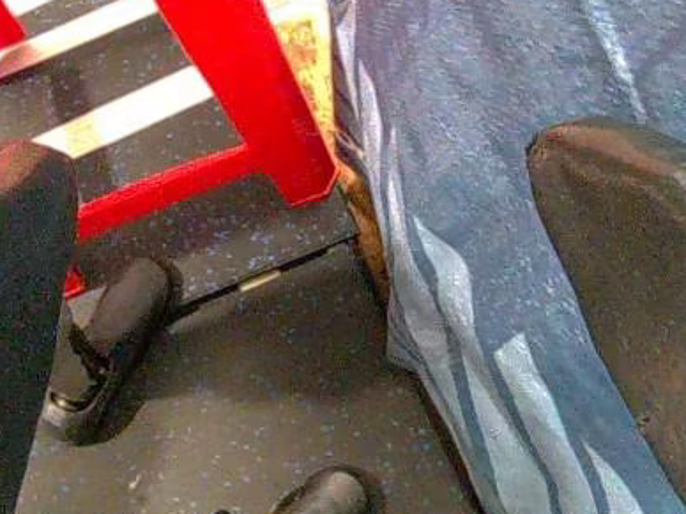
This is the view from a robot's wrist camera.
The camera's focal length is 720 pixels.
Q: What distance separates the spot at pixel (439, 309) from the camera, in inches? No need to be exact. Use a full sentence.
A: Seen from the camera, the spot at pixel (439, 309) lies at a depth of 15 inches.
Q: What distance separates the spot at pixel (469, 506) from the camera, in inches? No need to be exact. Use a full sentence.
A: Seen from the camera, the spot at pixel (469, 506) lies at a depth of 25 inches.
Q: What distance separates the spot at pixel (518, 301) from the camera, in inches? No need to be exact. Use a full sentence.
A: Seen from the camera, the spot at pixel (518, 301) lies at a depth of 12 inches.
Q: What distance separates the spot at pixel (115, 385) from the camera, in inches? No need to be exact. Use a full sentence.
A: Seen from the camera, the spot at pixel (115, 385) lies at a depth of 26 inches.
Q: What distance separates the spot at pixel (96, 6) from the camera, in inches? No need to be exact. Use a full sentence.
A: Seen from the camera, the spot at pixel (96, 6) lies at a depth of 32 inches.
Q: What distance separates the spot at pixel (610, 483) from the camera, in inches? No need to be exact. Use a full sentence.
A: Seen from the camera, the spot at pixel (610, 483) lies at a depth of 12 inches.
